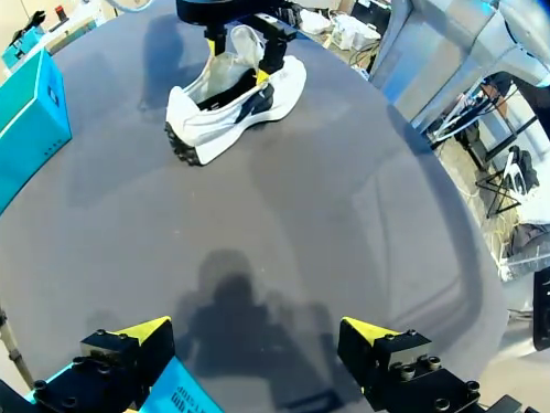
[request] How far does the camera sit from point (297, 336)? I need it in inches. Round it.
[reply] It's 11 in away.
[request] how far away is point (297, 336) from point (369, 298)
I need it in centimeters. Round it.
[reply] Looks like 12 cm.
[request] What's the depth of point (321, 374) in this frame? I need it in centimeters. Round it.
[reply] It's 26 cm away.
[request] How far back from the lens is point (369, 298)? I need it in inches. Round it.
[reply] Somewhere near 12 in.
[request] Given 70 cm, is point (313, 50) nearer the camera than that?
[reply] Yes.
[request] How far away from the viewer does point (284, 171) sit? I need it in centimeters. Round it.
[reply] Looks like 36 cm.
